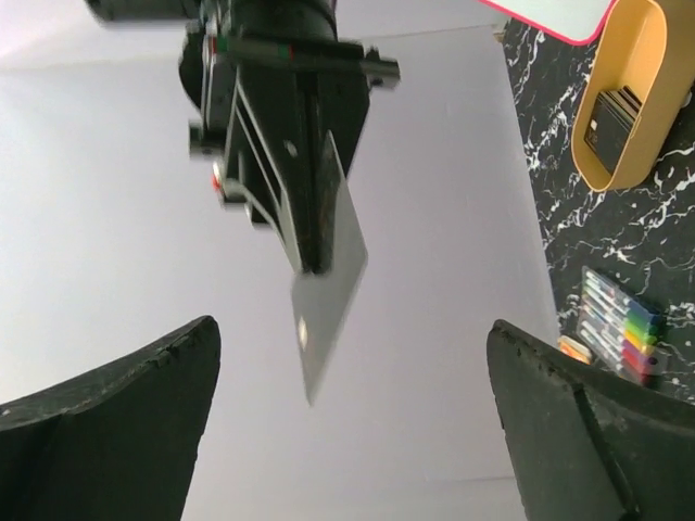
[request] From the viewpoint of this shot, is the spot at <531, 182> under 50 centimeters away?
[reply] no
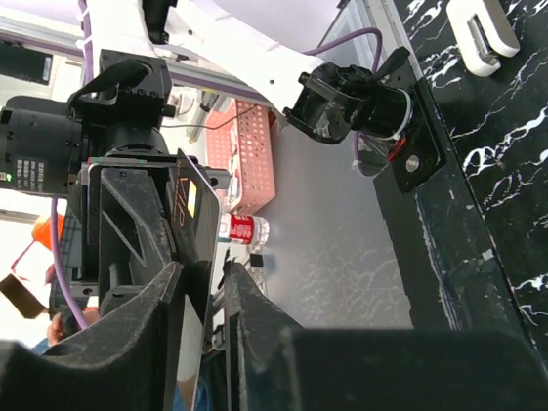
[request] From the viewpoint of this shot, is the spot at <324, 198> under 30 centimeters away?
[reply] no
